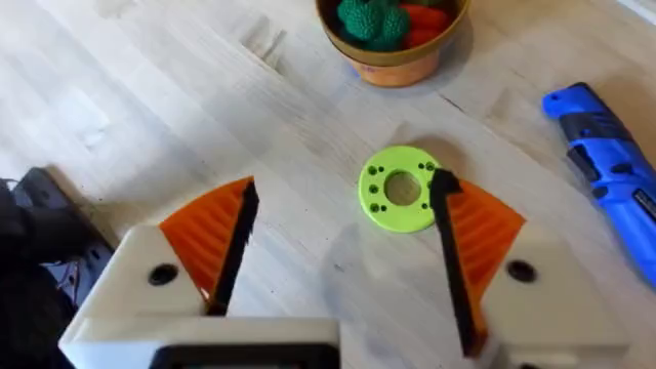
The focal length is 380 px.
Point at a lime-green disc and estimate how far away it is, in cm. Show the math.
Location: (400, 218)
Edge pixels: (393, 230), (401, 146)
Apparent size = sqrt((401 - 393)**2 + (230 - 146)**2) = 84 px
Real size ~ 8.8 cm
Distance from the camera = focal length * real size / apparent size = 380 * 8.8 / 84 = 39.8 cm
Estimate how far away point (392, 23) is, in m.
0.335
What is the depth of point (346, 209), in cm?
40.6
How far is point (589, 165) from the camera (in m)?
0.327
